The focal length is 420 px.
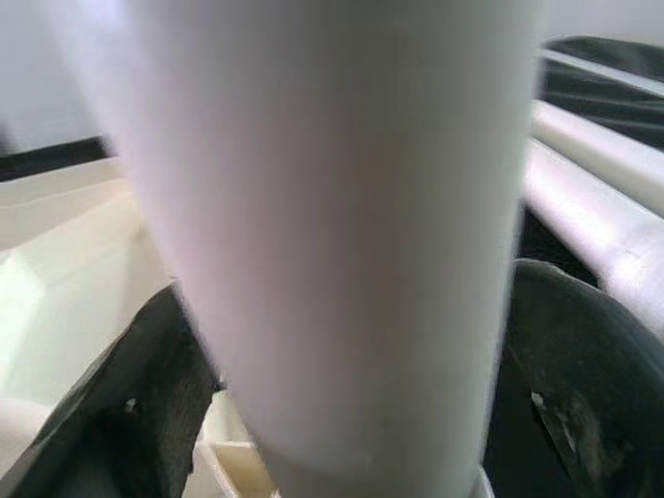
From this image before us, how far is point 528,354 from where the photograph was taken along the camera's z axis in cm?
7.5

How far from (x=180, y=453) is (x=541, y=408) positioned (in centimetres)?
6.1

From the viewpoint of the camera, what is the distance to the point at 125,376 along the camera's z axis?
0.062 metres

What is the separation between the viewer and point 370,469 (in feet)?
0.201

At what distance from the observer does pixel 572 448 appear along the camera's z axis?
67mm

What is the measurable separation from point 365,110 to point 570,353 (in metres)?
0.054

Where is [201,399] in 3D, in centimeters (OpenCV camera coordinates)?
(-2.2, 2.7, 7.2)

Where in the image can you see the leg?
(332,229)

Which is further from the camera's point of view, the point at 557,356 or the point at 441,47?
the point at 557,356

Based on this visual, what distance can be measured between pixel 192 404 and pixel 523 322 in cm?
5.9

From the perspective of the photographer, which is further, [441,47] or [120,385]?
[120,385]

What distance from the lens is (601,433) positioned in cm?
6.2

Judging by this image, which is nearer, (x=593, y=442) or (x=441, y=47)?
(x=441, y=47)

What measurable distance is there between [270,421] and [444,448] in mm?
27

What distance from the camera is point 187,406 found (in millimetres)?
68

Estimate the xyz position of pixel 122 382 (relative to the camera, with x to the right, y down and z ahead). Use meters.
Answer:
(-0.031, 0.020, 0.061)

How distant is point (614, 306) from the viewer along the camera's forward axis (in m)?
0.067

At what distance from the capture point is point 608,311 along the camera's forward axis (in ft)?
0.214
